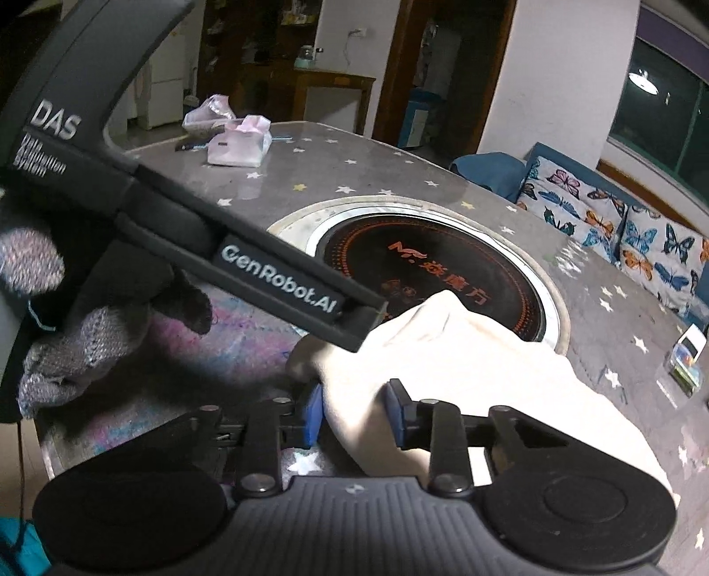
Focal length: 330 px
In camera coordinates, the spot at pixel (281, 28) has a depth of 240.3 centimeters.
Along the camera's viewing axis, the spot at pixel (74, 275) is 8.6 centimeters out.
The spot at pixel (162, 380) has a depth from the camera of 17.1 centimeters.
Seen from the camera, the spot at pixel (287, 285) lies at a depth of 8.8 centimeters.
